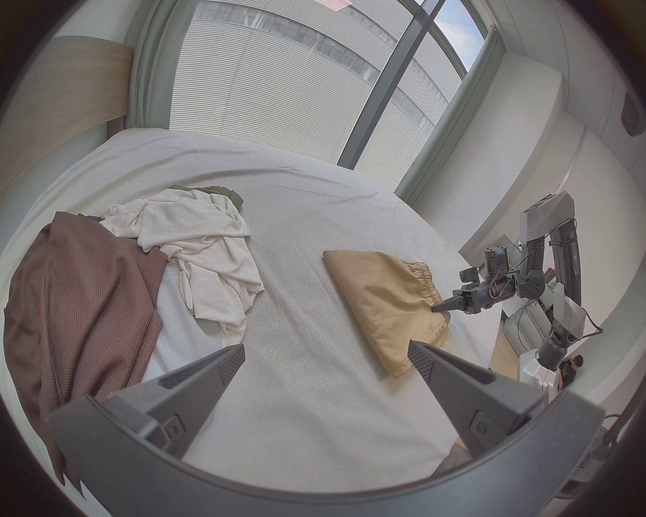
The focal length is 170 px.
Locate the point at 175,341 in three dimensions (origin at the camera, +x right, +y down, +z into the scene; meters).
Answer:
(-0.151, 0.084, 0.133)

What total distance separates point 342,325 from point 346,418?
0.136 metres

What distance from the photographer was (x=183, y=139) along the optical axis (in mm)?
546

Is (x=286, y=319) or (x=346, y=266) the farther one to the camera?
(x=346, y=266)

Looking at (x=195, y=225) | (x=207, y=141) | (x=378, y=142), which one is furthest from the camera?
(x=378, y=142)

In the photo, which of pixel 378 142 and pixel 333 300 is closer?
pixel 333 300

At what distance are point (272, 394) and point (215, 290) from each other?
0.138 m

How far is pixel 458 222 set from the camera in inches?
61.72

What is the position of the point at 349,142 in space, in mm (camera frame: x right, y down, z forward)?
(215, -977, 1281)

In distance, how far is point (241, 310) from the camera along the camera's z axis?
203 millimetres

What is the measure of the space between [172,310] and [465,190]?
225.4 cm

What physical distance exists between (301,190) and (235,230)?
0.363m

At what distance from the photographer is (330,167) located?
42.38 inches

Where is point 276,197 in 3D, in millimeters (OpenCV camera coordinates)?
(-132, -173, 466)

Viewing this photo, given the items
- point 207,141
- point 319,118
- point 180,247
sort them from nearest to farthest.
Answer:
point 180,247 < point 207,141 < point 319,118

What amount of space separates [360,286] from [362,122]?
1.437 metres

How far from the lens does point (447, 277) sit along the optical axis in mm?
573

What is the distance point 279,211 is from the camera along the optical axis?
0.421 metres

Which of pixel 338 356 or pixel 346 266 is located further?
pixel 346 266

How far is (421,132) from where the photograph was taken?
1305mm

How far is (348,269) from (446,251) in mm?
800

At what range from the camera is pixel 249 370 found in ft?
0.558

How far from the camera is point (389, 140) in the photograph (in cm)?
128.8
